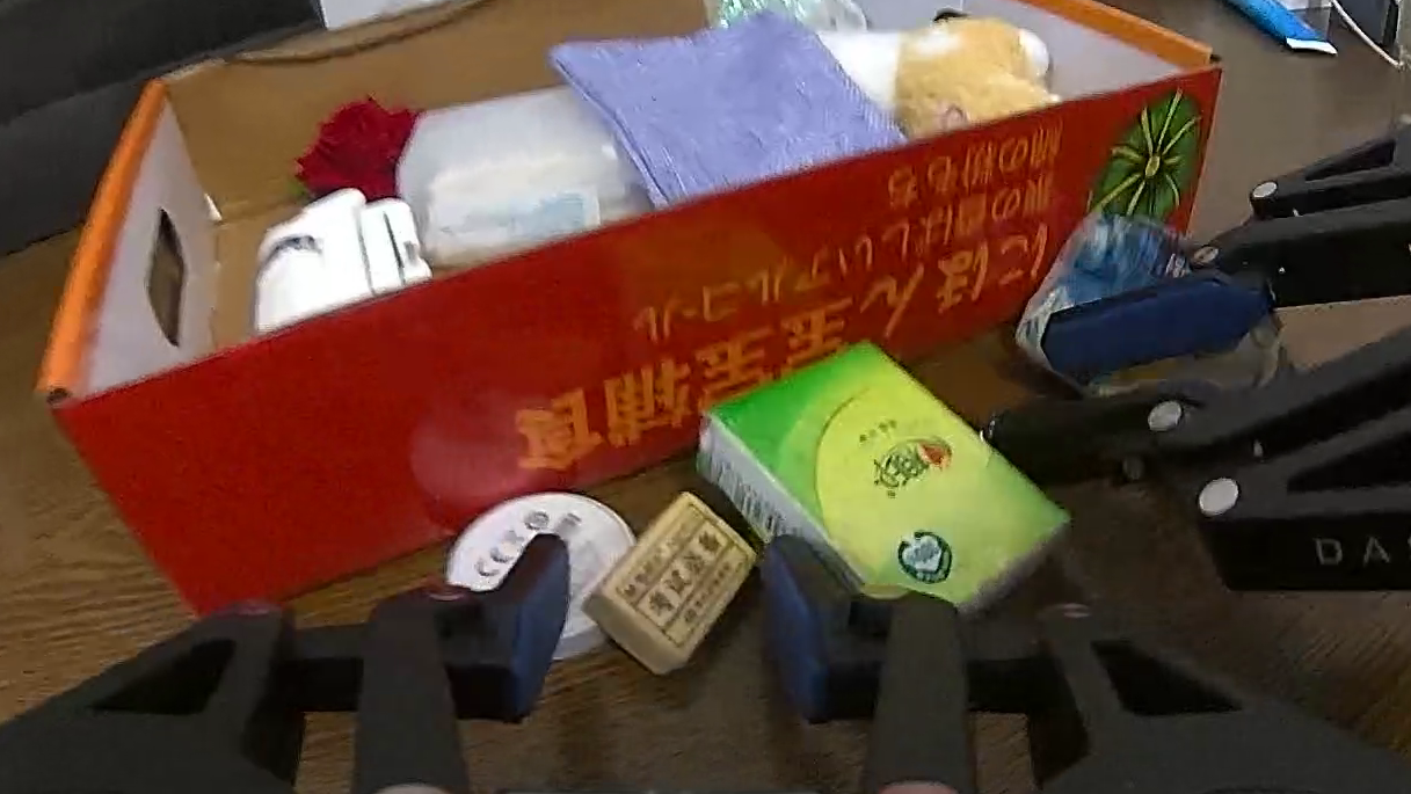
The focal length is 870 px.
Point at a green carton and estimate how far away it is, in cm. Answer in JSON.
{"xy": [885, 468], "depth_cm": 16.7}
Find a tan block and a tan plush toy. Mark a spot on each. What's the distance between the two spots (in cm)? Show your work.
Tan block: pixel (668, 594), depth ≈ 16.0 cm
Tan plush toy: pixel (975, 73), depth ≈ 26.2 cm
Difference in the image plane ≈ 16.9 cm
Depth difference = 26.2 − 16.0 = 10.2 cm
Distance = √(difference in the image plane² + depth difference²) = √(16.9² + 10.2²) = 19.7 cm
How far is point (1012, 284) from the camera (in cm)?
23.0
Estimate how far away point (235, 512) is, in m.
0.160
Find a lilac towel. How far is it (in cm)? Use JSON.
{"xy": [721, 107], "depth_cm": 29.1}
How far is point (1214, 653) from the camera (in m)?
0.149
